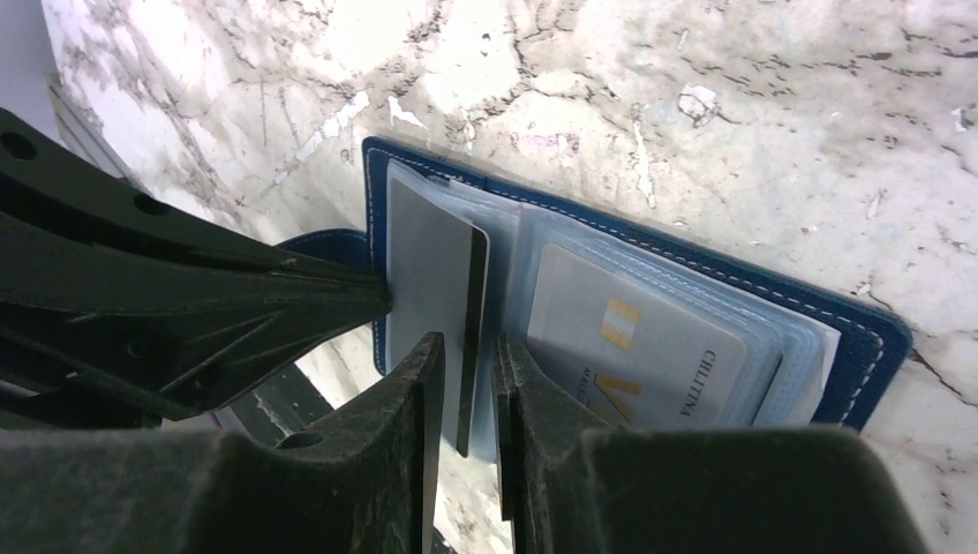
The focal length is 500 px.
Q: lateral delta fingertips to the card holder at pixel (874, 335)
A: 78 mm right
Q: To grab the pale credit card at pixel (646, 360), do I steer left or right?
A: right
